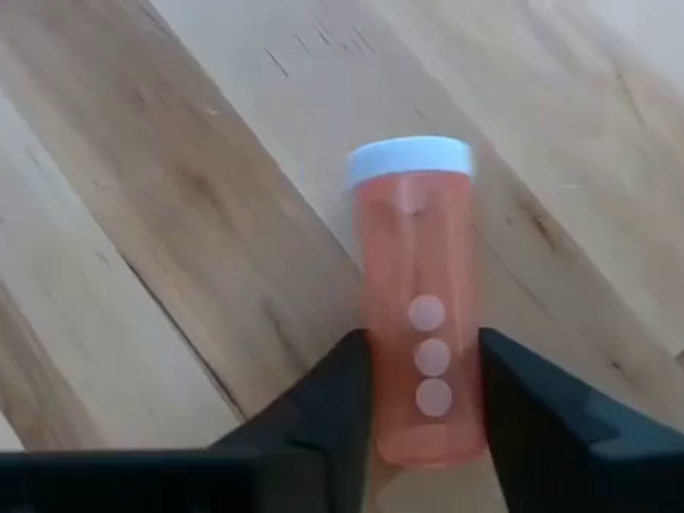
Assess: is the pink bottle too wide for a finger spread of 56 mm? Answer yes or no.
no

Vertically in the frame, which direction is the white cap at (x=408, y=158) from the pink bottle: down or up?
up

